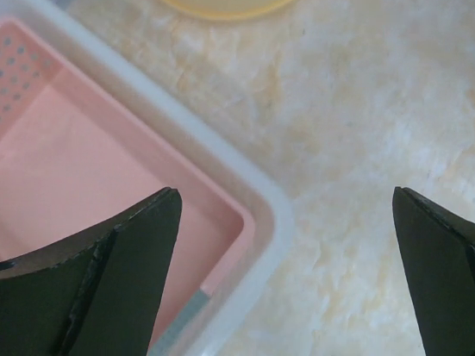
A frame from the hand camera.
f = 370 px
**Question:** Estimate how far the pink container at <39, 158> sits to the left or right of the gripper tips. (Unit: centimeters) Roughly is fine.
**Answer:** 26 centimeters left.

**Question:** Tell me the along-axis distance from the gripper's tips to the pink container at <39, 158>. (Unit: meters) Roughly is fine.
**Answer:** About 0.16 meters.

